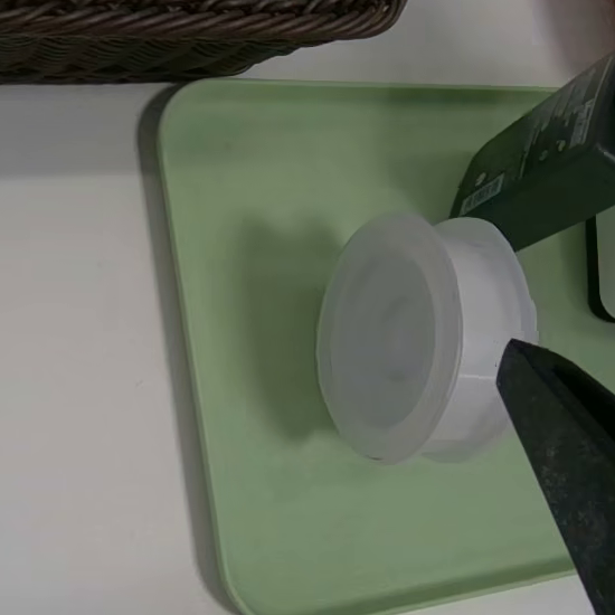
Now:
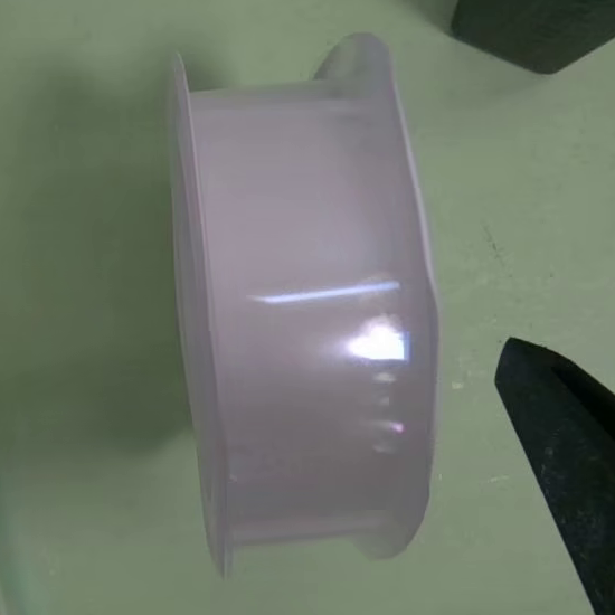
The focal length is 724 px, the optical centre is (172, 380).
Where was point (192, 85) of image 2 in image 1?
[324, 240]
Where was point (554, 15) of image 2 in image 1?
[505, 231]
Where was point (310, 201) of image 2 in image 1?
[481, 266]
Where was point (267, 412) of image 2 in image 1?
[472, 343]
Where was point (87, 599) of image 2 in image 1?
[259, 531]
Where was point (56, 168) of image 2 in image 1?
[252, 270]
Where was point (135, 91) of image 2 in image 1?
[295, 237]
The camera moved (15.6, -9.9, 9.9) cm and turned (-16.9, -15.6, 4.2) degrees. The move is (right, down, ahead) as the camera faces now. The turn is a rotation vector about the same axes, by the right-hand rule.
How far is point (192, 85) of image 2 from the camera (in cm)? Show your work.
Match in image 1: (324, 240)
Lens distortion: small
Without the rotation = (324, 240) rotated by (16.9, 15.6, -4.2) degrees = (561, -57)
Parallax in x = 561 − 192 = 369 px
Pixels from centre = 561 − 172 = 389 px
Depth = (focal length × move right − pixels from centre × move ahead) / parallax = (724 × 15.6 − 389 × 9.9) / 369 = (11294.4 − 3851.1) / 369 = 7443.3 / 369 = 20.2 cm
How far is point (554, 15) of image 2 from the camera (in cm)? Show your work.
Match in image 1: (505, 231)
Lens distortion: small
Without the rotation = (505, 231) rotated by (16.9, 15.6, -4.2) degrees = (833, -119)
Parallax in x = 833 − 554 = 279 px
Pixels from centre = 833 − 172 = 661 px
Depth = (focal length × move right − pixels from centre × move ahead) / parallax = (724 × 15.6 − 661 × 9.9) / 279 = (11294.4 − 6543.9) / 279 = 4750.5 / 279 = 17.0 cm
